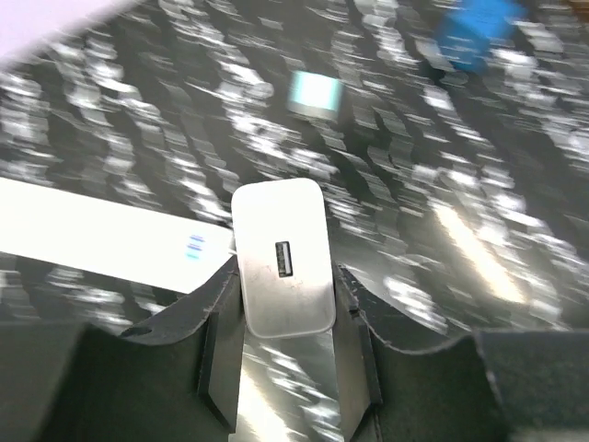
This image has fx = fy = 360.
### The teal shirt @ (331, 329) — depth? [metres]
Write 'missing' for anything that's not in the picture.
missing

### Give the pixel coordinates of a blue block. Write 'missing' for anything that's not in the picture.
(474, 32)

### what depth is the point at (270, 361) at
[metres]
The depth is 0.395m.

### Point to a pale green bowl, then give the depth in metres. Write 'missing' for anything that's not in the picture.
missing

